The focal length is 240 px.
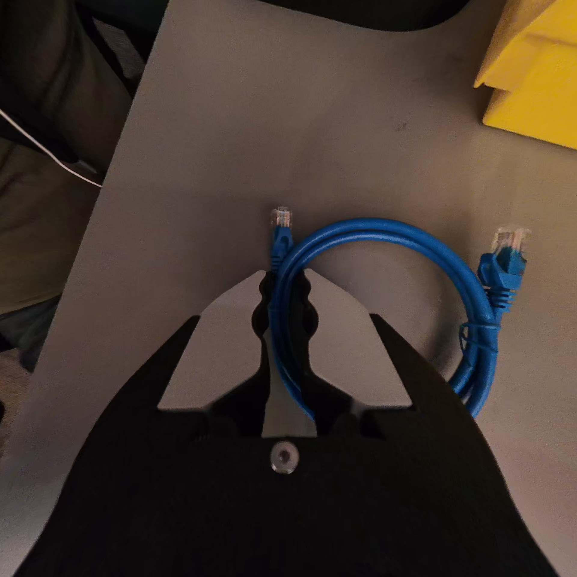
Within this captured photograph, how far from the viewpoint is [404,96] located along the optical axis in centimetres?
14.8

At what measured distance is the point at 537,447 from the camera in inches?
5.14

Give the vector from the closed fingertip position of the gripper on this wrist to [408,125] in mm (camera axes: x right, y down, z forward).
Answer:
(74, -92, 2)

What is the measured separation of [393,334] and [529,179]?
13.8 cm

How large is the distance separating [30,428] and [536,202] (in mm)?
339

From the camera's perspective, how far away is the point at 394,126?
148 millimetres

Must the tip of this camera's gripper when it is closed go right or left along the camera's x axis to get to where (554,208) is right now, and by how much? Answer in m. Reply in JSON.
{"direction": "right", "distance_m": 0.151}

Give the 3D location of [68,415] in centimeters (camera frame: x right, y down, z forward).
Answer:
(-14.2, 8.2, 15.6)

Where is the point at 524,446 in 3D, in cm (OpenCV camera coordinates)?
(12.8, 8.6, 13.1)

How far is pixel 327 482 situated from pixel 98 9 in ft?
1.698

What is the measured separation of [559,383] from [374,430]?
0.145 meters

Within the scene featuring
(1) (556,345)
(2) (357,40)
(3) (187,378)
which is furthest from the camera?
(2) (357,40)

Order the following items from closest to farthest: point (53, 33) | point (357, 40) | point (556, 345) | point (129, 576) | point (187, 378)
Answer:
point (129, 576) → point (187, 378) → point (556, 345) → point (357, 40) → point (53, 33)

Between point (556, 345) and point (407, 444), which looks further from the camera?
point (556, 345)

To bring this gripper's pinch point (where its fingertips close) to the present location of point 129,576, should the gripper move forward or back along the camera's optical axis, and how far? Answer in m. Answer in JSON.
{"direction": "back", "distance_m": 0.108}

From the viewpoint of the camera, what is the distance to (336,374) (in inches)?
2.84

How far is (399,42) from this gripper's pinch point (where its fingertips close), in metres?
0.162

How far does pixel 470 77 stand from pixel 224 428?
220mm

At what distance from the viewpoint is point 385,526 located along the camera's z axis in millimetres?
41

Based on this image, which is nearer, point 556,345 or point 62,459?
point 556,345

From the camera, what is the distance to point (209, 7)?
16.4 cm

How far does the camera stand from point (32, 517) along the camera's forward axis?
153 mm

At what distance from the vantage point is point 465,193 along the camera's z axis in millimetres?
142

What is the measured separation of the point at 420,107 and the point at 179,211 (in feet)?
0.534

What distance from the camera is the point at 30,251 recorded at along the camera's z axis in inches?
8.95

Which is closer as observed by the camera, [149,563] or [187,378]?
[149,563]

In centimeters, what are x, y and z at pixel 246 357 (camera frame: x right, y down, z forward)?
(-1.3, 2.2, 7.8)
